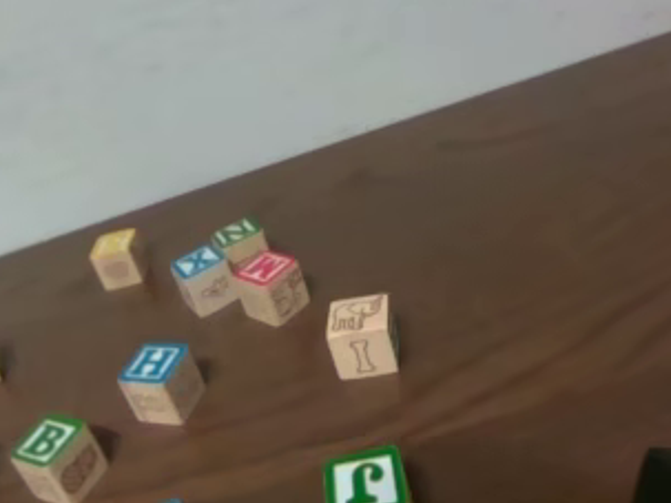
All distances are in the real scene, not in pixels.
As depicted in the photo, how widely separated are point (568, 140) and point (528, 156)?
0.031m

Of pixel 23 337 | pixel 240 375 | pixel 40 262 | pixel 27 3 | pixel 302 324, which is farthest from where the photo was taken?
pixel 40 262

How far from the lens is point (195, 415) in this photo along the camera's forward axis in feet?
1.217

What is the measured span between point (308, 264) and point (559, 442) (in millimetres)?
212

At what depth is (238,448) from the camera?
34.4 cm

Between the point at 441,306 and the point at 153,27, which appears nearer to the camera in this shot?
the point at 441,306

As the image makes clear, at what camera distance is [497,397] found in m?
0.336

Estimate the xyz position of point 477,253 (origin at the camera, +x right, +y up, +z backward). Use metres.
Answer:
(0.082, -0.002, -0.438)

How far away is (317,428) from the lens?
0.344 metres

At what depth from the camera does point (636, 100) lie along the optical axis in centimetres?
55.7

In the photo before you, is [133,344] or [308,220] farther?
[308,220]

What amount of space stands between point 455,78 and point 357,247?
22.9cm

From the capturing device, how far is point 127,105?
578 mm

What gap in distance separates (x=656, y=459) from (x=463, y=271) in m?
0.330

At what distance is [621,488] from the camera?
282 millimetres

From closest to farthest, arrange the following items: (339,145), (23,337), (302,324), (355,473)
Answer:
(355,473)
(302,324)
(23,337)
(339,145)

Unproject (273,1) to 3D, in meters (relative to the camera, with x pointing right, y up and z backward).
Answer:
(-0.050, 0.197, -0.568)

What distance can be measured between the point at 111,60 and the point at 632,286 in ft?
1.344

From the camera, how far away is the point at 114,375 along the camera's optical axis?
41.9 cm

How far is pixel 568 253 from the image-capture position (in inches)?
16.42

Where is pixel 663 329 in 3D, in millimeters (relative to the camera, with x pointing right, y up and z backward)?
(150, -36, -350)

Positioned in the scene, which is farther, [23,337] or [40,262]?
[40,262]

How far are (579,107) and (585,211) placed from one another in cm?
15.4
